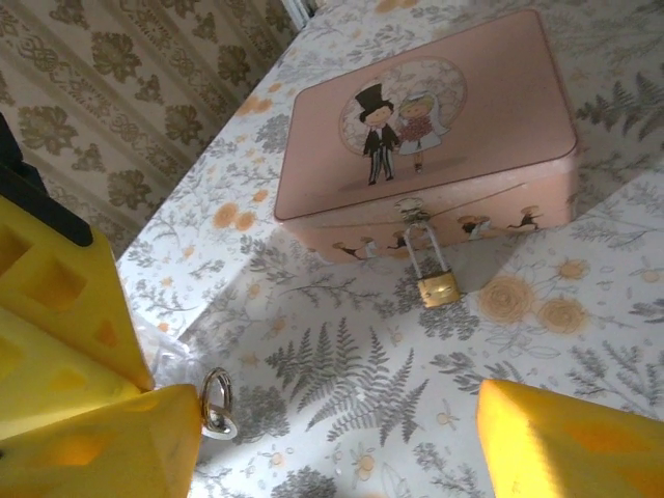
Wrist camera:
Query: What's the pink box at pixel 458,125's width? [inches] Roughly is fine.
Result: Roughly 9 in
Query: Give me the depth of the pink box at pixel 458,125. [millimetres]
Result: Roughly 317 mm
